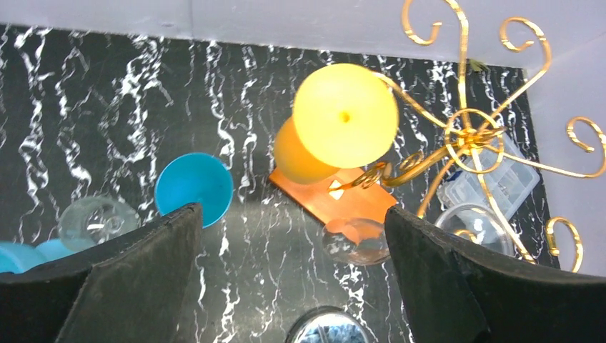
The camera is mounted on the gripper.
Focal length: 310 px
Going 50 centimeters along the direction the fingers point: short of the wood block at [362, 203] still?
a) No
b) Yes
a
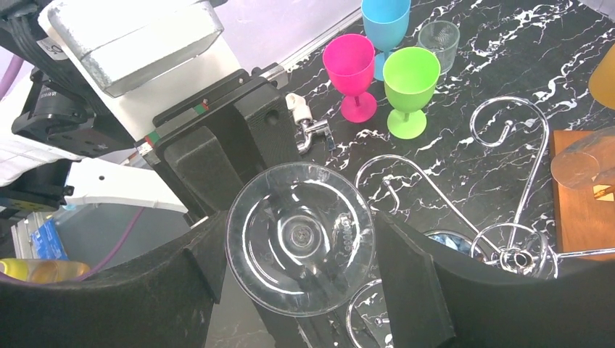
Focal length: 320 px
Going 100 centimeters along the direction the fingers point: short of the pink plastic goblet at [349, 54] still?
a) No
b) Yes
a
